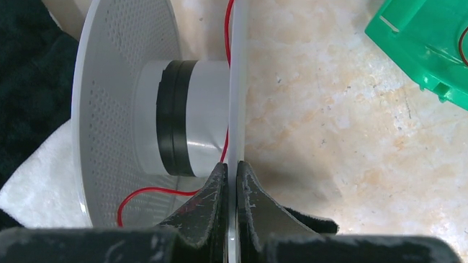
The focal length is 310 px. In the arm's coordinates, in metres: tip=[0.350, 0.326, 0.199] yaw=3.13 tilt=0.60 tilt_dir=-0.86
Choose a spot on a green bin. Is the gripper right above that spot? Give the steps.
Green bin: at (441, 36)
Going straight down, the gripper lands at: (314, 76)
Error right in the image ≈ 0.096 m
Error up in the image ≈ 0.044 m
Image right, in the arm's axes = (cos(yaw), sin(yaw)) = (cos(3.13), sin(3.13)) = (-1.000, 0.012)
Image up, in the arm's axes = (-sin(yaw), cos(yaw)) = (-0.012, -1.000)
Move = error right × image right + error up × image up = 0.096 × (-1.000, 0.012) + 0.044 × (-0.012, -1.000) = (-0.097, -0.043) m
New position = tip + move = (0.350, 0.326) + (-0.097, -0.043) = (0.253, 0.283) m
Length of the move = √((-0.097)² + (-0.043)²) = 0.106 m
Lined up (within 0.02 m)? 0.106 ≥ 0.02, so no
